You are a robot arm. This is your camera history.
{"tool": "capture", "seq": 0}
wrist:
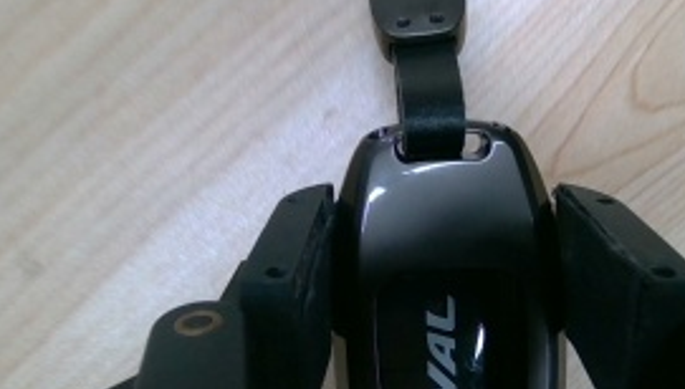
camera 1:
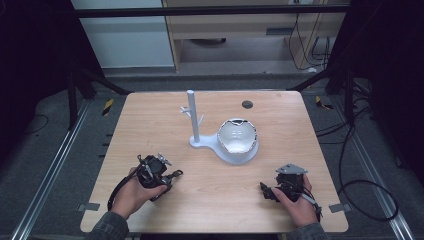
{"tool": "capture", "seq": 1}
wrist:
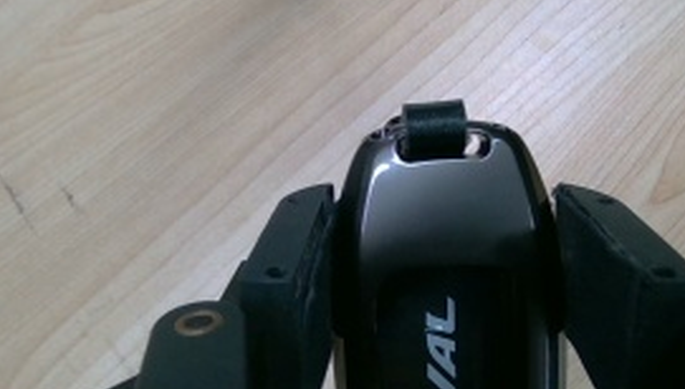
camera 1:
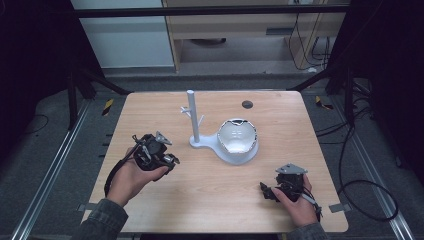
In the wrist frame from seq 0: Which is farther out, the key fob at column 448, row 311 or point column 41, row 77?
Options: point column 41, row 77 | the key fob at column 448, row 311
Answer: point column 41, row 77
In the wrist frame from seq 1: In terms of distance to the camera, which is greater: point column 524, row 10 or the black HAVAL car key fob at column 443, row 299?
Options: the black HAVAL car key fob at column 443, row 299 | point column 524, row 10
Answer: point column 524, row 10
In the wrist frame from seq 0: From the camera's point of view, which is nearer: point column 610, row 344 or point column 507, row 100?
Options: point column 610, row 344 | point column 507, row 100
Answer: point column 610, row 344
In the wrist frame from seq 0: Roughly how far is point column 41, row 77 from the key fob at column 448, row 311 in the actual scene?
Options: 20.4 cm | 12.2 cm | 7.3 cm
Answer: 12.2 cm
